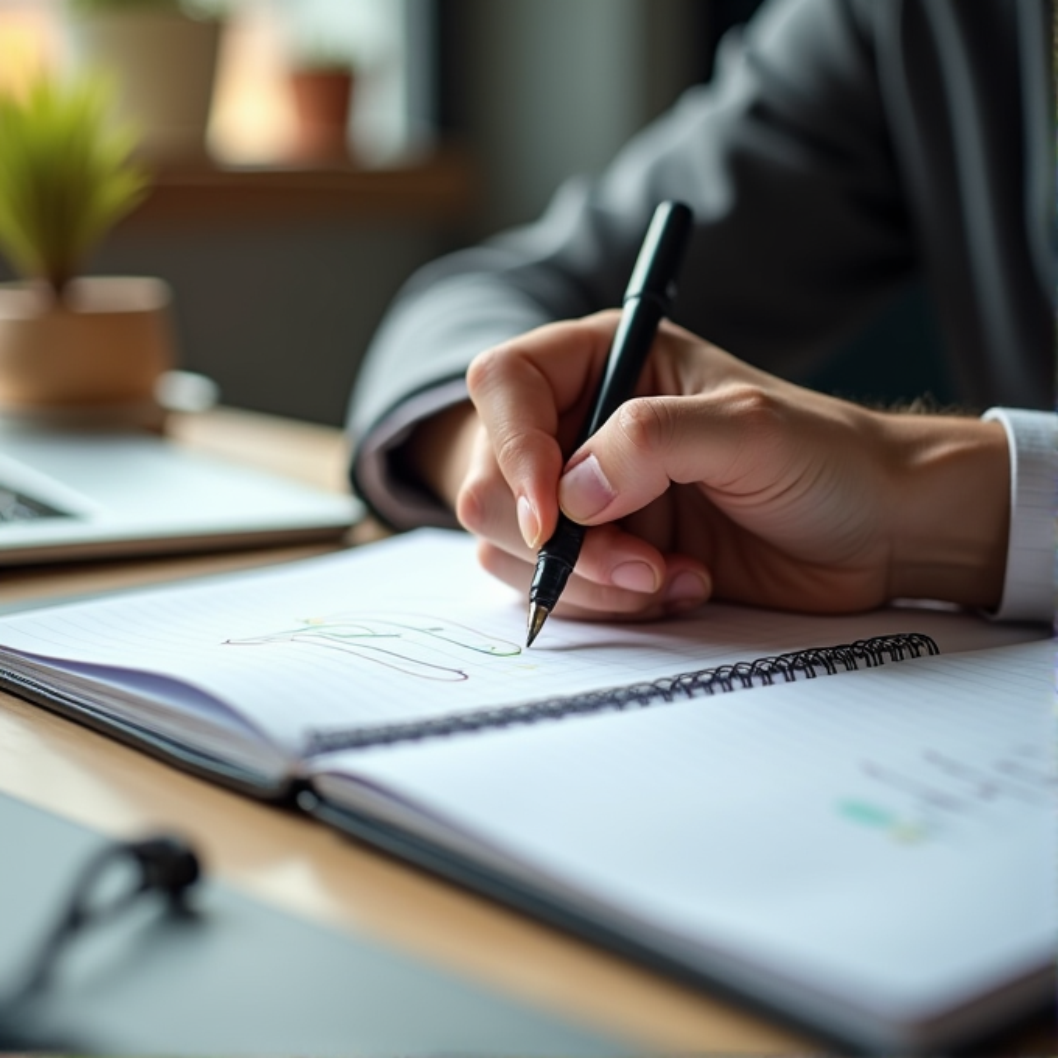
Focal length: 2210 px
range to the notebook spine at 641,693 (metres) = 0.570
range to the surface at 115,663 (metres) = 0.592
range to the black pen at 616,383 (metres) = 0.675
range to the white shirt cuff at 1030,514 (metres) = 0.673
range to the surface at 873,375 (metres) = 1.471
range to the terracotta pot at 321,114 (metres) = 1.685
